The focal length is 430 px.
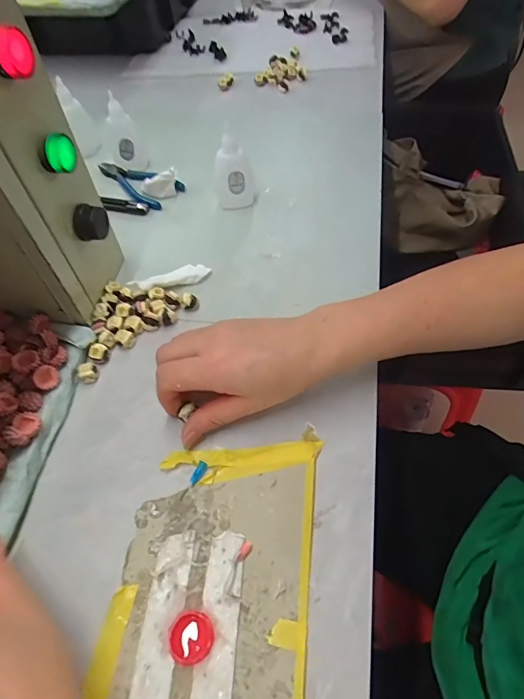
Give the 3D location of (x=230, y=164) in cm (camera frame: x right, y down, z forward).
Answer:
(-3.5, -20.4, 47.5)

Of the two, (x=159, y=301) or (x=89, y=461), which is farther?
(x=159, y=301)

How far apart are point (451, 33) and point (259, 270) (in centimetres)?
67.7

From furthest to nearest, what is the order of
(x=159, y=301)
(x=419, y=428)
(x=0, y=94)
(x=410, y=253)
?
(x=419, y=428) > (x=410, y=253) > (x=159, y=301) > (x=0, y=94)

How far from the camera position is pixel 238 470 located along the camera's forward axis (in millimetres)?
323

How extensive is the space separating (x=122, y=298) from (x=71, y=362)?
3.28 inches

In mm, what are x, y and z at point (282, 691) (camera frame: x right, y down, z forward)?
(12, 196, 247)

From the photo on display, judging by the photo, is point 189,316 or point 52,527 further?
point 189,316

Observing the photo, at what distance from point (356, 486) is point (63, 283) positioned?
0.290m

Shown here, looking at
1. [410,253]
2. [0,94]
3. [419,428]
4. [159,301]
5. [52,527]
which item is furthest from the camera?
[419,428]

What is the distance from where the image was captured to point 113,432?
35.4 centimetres

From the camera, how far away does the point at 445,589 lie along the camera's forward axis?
403 mm

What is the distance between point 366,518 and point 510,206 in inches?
21.35

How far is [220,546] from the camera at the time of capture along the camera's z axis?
0.957 ft

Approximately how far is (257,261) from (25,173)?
0.721 ft

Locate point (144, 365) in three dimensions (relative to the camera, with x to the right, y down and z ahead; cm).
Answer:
(-10.6, 1.5, 38.9)

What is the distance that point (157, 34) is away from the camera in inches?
30.90

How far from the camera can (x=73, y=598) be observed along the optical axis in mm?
278

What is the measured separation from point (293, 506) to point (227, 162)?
0.362 metres

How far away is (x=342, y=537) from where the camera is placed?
295 mm

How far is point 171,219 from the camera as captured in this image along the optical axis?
1.669ft

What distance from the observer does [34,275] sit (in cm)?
35.1

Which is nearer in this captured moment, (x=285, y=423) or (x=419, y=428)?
(x=285, y=423)
